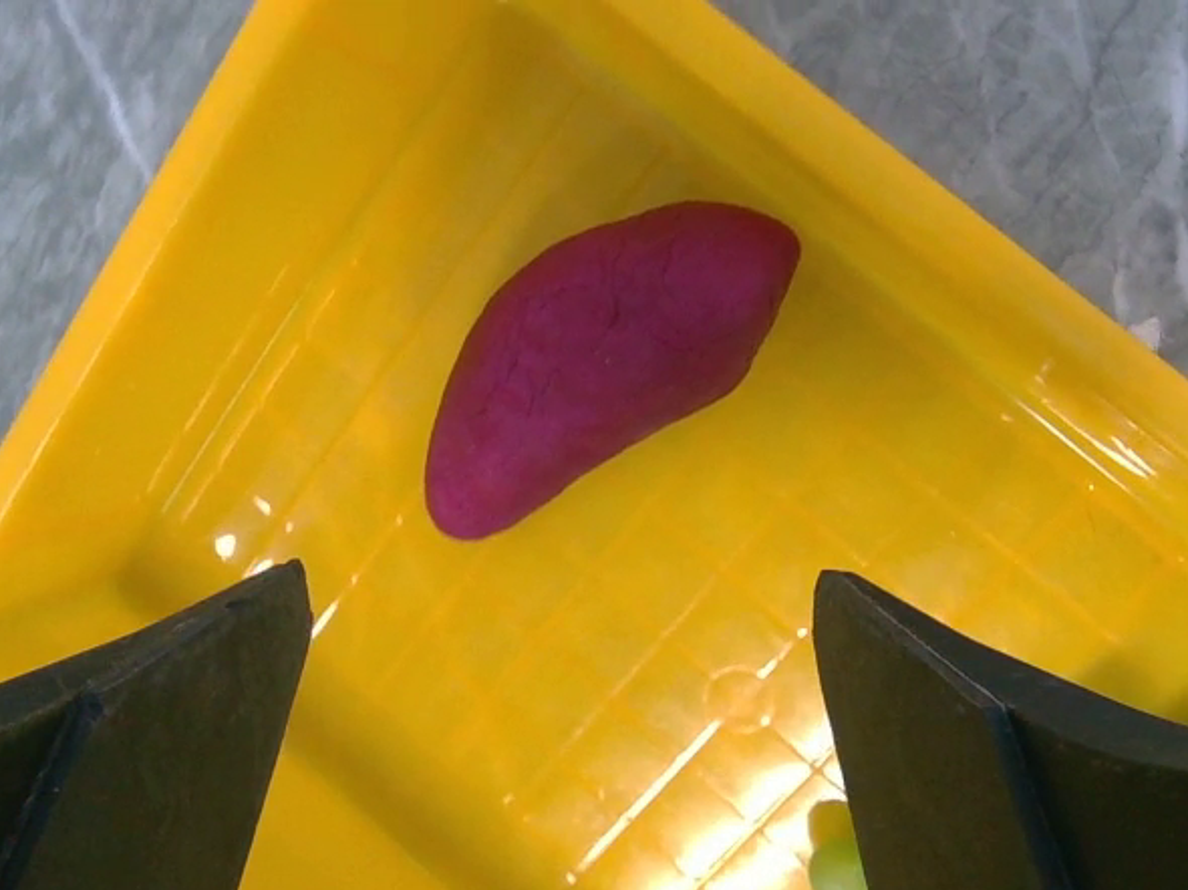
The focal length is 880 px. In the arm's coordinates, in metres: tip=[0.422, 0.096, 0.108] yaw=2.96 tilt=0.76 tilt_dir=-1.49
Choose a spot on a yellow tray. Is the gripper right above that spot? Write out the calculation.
Yellow tray: pixel (558, 766)
Spot straight below the gripper: (661, 500)
Error right in the picture ~ -0.030 m
Error up in the picture ~ -0.082 m
Picture right, in the arm's axes = (cos(yaw), sin(yaw)) = (cos(2.96), sin(2.96)) = (-0.984, 0.181)
Picture up, in the arm's axes = (-sin(yaw), cos(yaw)) = (-0.181, -0.984)
Move = error right * picture right + error up * picture up = -0.030 * (-0.984, 0.181) + (-0.082) * (-0.181, -0.984) = (0.044, 0.075) m
Goal = tip + move = (0.422, 0.096) + (0.044, 0.075) = (0.466, 0.171) m
Length of the move = sqrt(0.044**2 + 0.075**2) = 0.087 m
Lined up (within 0.02 m)? 0.087 >= 0.02, so no
